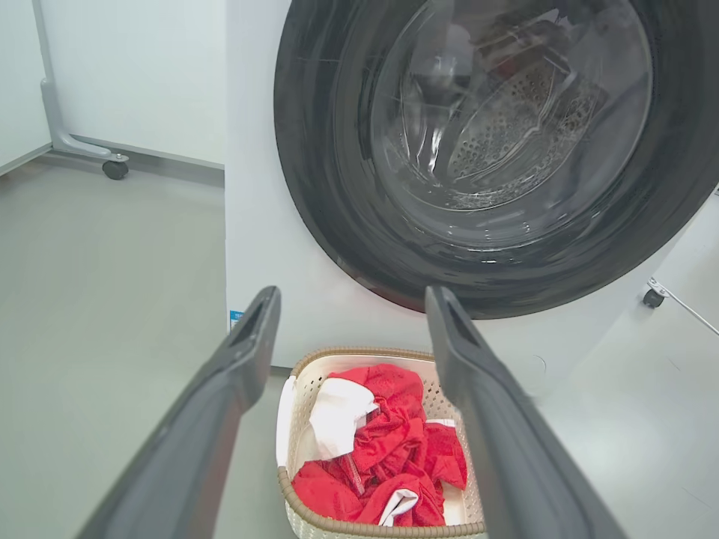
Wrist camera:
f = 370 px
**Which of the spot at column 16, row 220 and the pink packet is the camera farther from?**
I can't answer that: there isn't a pink packet in the photo.

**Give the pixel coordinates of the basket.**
column 350, row 355

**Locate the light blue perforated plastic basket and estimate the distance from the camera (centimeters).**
I don't see a light blue perforated plastic basket.

